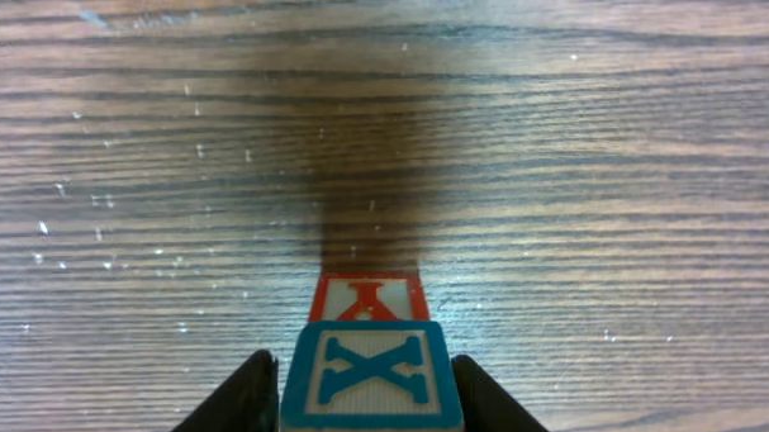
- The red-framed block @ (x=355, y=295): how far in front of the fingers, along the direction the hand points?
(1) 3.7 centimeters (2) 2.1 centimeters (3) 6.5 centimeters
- 2
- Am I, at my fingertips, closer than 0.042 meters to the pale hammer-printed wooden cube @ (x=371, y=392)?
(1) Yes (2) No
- 1
